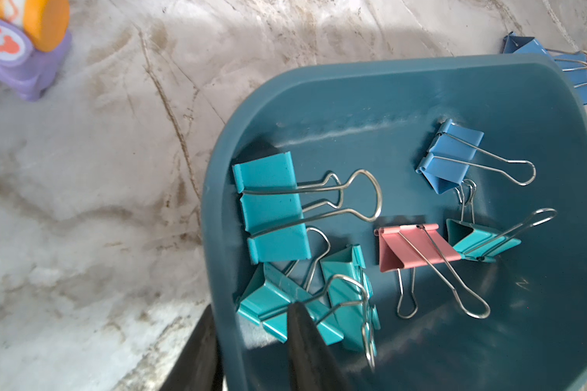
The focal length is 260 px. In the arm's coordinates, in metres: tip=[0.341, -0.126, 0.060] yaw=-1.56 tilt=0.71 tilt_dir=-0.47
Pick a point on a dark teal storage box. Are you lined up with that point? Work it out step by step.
Dark teal storage box: at (358, 115)
Where the gripper would land if lowered straight down: (230, 285)
Gap right in the picture ≈ 0.070 m
Gap up in the picture ≈ 0.084 m
Picture right, in the arm's axes = (cos(yaw), sin(yaw)) = (cos(-1.56), sin(-1.56)) = (0.011, -1.000)
Picture up, in the arm's axes = (-sin(yaw), cos(yaw)) = (1.000, 0.011)
Move = gap right × picture right + gap up × picture up = 0.070 × (0.011, -1.000) + 0.084 × (1.000, 0.011) = (0.085, -0.069) m
Target = tip + move = (0.341, -0.126) + (0.085, -0.069) = (0.426, -0.195) m
Length of the move = √(0.085² + (-0.069)²) = 0.109 m
Lined up (within 0.02 m)? 0.109 ≥ 0.02, so no
